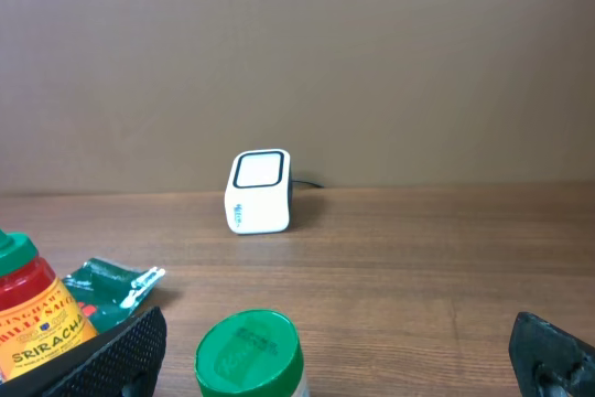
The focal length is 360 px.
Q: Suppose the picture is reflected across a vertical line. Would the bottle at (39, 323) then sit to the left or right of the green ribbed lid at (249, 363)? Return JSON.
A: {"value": "right"}
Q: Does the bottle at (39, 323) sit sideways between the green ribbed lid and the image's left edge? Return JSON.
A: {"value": "yes"}
